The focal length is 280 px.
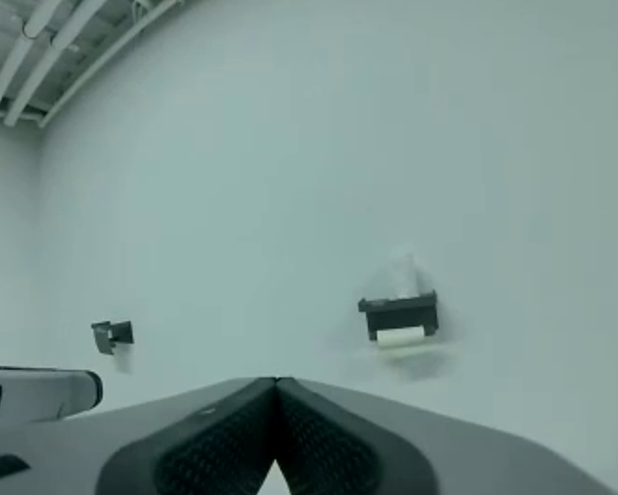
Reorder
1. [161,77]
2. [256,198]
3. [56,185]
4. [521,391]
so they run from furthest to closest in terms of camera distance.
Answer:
[56,185]
[161,77]
[256,198]
[521,391]

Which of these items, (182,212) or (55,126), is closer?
(182,212)

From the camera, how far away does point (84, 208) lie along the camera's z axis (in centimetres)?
125.5

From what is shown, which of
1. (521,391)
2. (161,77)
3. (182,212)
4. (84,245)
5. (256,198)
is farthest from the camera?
(84,245)

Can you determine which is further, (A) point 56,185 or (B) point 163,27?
(A) point 56,185

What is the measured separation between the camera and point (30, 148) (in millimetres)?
1551

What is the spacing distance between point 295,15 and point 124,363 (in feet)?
5.22

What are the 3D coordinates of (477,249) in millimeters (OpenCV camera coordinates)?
(398, 6, 624)

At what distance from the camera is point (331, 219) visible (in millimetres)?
758

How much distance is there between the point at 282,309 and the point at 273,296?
0.05 meters

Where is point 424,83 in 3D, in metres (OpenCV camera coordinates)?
(0.319, -0.438, 0.672)

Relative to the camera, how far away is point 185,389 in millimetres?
924

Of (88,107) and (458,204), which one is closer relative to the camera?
(458,204)

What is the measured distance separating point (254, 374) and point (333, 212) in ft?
1.79

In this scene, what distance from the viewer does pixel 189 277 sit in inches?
36.73

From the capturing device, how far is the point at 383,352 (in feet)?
2.27

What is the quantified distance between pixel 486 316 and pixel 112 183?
5.052ft

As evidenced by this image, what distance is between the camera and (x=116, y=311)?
109.8cm

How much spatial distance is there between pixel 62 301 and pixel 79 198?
64.6 centimetres

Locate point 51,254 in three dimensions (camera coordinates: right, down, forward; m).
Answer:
(-1.683, 0.064, 1.422)

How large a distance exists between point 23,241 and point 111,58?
1414 mm

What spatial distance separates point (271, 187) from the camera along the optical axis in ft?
2.71

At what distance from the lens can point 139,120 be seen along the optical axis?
1105mm
